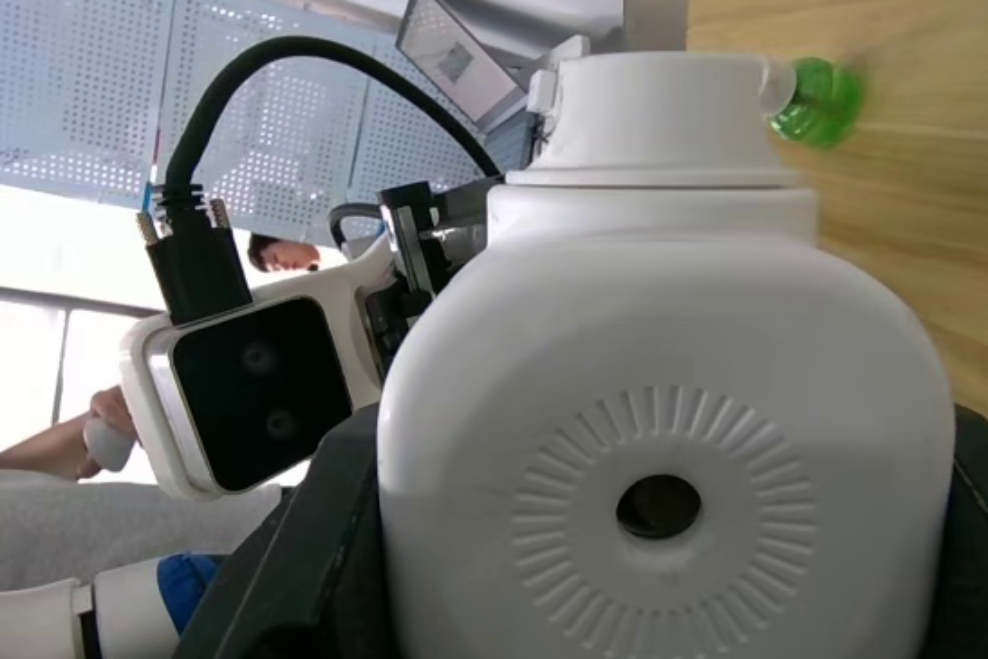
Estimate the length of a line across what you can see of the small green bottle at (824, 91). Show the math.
Physical span ≈ 4.1 cm
Edges: (804, 142), (835, 65)
Apparent span = sqrt((835 - 804)^2 + (142 - 65)^2) = 83 px
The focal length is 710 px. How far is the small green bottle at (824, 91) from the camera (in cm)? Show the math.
Distance = focal length * physical span / apparent span = 710 * 4.1 / 83 = 35.1 cm
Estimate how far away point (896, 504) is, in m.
0.068
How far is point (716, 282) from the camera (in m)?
0.065
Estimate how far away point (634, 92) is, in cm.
7.0
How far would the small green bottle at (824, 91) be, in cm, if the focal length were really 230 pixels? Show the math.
Distance = focal length * physical span / apparent span = 230 * 4.1 / 83 = 11.4 cm
